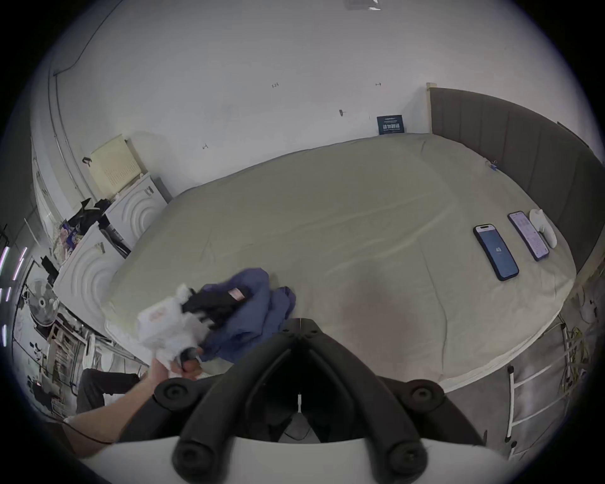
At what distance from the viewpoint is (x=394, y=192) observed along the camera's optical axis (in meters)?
0.47

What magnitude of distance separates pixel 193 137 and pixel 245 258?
3.965 feet

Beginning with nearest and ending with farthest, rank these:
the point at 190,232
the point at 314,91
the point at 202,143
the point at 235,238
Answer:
the point at 235,238, the point at 190,232, the point at 314,91, the point at 202,143

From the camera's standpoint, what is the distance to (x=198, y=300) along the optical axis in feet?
0.82

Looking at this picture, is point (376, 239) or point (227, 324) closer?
point (227, 324)

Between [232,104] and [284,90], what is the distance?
1.154ft

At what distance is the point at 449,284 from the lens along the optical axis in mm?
249

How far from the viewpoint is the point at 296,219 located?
1.642ft

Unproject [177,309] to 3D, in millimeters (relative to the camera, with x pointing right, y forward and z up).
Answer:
(-197, 226, -107)

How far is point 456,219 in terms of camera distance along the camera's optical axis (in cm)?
33.1

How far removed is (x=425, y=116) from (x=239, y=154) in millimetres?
1311

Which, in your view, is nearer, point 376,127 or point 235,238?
point 235,238

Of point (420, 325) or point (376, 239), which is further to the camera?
point (376, 239)

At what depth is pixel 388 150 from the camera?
69.5 cm

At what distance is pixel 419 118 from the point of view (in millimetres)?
822

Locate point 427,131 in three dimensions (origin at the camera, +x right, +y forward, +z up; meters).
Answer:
(0.846, 0.860, 0.751)

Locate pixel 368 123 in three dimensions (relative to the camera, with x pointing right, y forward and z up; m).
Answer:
(0.419, 0.922, 0.750)

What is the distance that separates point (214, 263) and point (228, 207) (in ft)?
1.07

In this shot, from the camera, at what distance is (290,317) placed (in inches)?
12.09

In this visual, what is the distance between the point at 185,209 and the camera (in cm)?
92.5

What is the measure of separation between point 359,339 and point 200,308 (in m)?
0.26

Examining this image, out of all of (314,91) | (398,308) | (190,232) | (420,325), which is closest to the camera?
(420,325)

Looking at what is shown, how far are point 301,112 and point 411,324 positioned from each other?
1170 millimetres
